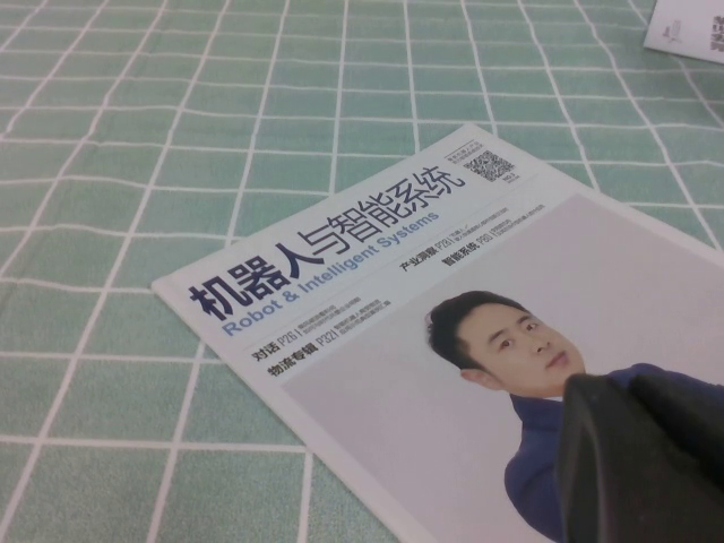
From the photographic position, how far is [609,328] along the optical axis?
29.7 centimetres

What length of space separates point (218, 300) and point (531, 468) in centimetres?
15.0

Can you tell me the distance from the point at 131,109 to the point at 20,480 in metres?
0.26

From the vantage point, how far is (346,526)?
0.23 metres

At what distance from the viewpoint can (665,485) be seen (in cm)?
7.9

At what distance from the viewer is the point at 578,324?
0.30 m

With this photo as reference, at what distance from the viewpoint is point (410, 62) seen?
49.3 centimetres

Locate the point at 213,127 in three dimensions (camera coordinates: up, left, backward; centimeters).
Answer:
(9.3, 8.6, -41.8)

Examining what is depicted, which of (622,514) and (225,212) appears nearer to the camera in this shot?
(622,514)

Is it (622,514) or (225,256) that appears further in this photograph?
(225,256)

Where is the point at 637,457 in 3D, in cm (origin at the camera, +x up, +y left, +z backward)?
(-2.2, -3.5, -8.5)

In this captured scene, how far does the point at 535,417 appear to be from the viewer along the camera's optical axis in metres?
0.26

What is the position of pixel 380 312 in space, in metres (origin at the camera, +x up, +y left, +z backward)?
(-0.015, -0.011, -0.302)

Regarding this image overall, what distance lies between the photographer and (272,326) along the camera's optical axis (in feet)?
0.97

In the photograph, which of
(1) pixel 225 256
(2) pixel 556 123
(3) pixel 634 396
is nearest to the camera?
(3) pixel 634 396

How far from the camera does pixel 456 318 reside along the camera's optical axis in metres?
0.30

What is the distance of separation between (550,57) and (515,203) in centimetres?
19.4

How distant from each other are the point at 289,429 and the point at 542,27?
425mm

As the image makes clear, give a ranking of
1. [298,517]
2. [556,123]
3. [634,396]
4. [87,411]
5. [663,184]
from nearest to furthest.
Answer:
1. [634,396]
2. [298,517]
3. [87,411]
4. [663,184]
5. [556,123]

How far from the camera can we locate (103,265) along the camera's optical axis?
0.32 meters

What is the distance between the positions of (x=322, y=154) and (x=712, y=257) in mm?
212

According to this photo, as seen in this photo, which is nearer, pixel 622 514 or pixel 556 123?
pixel 622 514

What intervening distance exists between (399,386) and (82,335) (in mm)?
134
